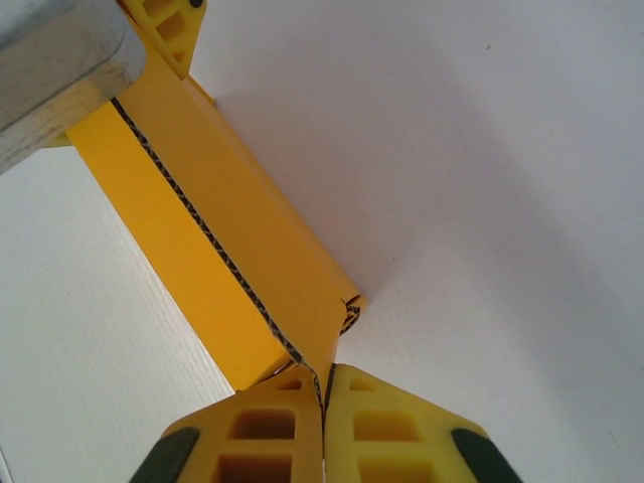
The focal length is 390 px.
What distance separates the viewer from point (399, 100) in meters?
0.22

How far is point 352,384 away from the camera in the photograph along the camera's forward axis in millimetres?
82

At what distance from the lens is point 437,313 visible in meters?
0.20

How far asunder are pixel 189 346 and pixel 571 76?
0.25 m

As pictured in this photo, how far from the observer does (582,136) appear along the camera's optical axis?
0.20 metres

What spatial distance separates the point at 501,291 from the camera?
200mm

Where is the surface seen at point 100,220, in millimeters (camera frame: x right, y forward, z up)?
(-141, 245, 13)

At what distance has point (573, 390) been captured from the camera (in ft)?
0.62

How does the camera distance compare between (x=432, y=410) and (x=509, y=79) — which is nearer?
(x=432, y=410)

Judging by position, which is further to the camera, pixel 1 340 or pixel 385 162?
pixel 1 340

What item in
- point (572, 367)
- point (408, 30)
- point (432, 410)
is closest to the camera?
point (432, 410)

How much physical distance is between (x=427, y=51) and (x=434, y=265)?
4.64 inches

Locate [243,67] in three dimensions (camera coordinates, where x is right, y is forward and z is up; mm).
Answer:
(-49, 236, 104)

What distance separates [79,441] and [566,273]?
29.1cm

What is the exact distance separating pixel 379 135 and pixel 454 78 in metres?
0.05

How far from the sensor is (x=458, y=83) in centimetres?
21.2

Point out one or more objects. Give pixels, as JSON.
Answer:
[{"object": "box", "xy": [235, 237]}]

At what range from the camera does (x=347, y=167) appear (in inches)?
8.63
